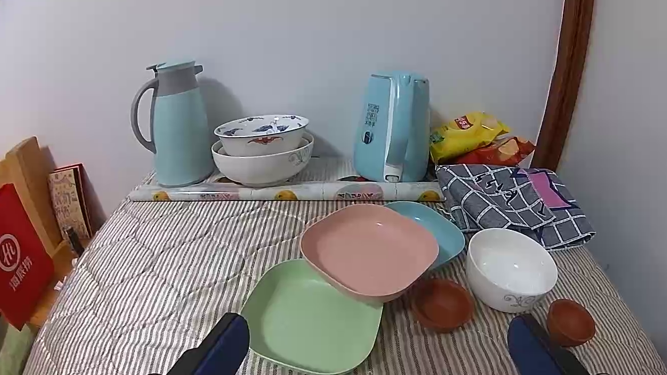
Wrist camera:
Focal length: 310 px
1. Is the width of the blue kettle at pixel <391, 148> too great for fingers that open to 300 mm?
no
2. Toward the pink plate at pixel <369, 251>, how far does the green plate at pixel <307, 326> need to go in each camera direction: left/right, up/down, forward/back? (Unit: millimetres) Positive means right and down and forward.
(65, -78, 58)
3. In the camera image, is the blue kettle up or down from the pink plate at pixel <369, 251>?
up
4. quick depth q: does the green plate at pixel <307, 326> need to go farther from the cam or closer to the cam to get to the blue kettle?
farther
